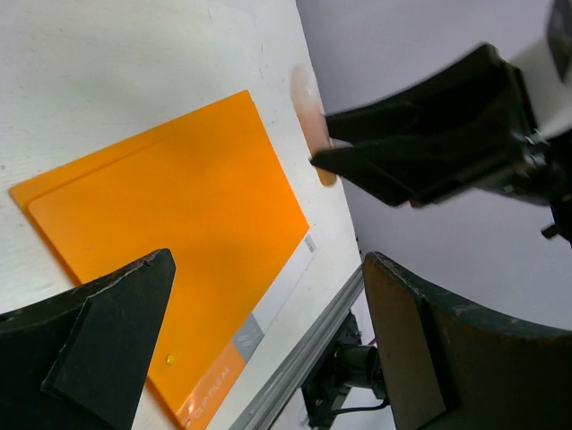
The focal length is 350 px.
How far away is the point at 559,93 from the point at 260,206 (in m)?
0.312

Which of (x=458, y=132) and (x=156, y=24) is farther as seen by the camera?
(x=156, y=24)

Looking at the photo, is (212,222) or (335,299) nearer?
(212,222)

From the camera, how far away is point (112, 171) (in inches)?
11.09

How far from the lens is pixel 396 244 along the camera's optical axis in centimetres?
74.8

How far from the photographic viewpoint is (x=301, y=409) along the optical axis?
46.4 cm

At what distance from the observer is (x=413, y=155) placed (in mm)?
222

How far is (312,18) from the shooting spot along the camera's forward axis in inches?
27.19

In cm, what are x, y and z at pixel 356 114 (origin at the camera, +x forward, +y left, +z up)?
(24.6, -4.9, 7.0)

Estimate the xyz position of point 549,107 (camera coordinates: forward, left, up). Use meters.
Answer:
(0.201, -0.149, 0.061)

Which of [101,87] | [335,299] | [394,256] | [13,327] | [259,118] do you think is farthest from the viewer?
[394,256]

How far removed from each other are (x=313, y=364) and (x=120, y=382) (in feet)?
1.424

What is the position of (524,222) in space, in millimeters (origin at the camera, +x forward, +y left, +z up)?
(629, -424, -13)

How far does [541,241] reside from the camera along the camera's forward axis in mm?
623

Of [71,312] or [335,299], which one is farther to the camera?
[335,299]

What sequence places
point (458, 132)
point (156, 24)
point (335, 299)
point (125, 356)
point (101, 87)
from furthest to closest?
1. point (335, 299)
2. point (156, 24)
3. point (101, 87)
4. point (458, 132)
5. point (125, 356)

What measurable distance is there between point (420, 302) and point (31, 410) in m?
0.089

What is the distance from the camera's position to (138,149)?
308mm

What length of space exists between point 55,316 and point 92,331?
0.042 feet

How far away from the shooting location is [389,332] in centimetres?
11.3

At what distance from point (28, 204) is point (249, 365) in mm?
273

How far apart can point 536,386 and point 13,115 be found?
0.297 m

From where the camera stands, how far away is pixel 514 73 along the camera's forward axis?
0.217 meters
